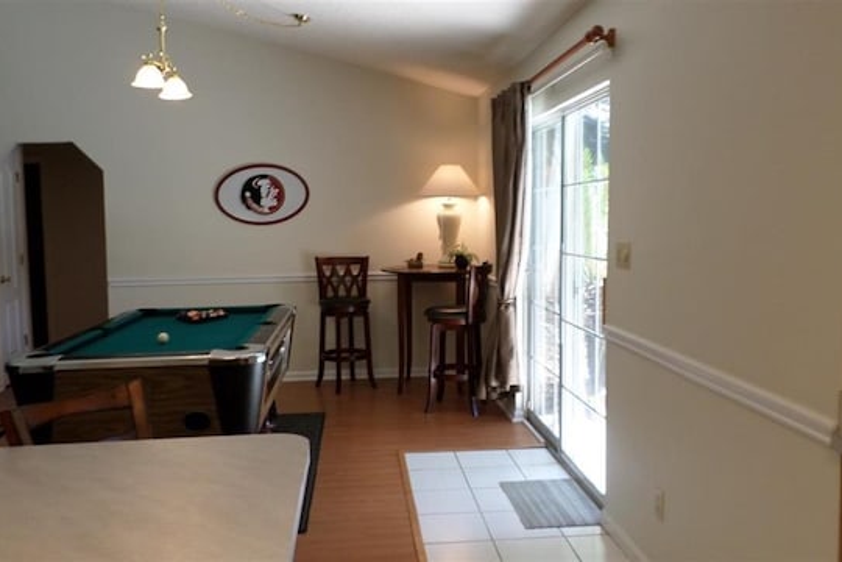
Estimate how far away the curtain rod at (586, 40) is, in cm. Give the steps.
Edges: (527, 80), (616, 41)
Actual size ≈ 41.8 cm
Size in pixels = sqrt((616 - 527)^2 + (80 - 41)^2) = 97 px
Focal length ≈ 710 px
Distance = focal length * actual size / size in pixels = 710 * 41.8 / 97 = 306.0 cm
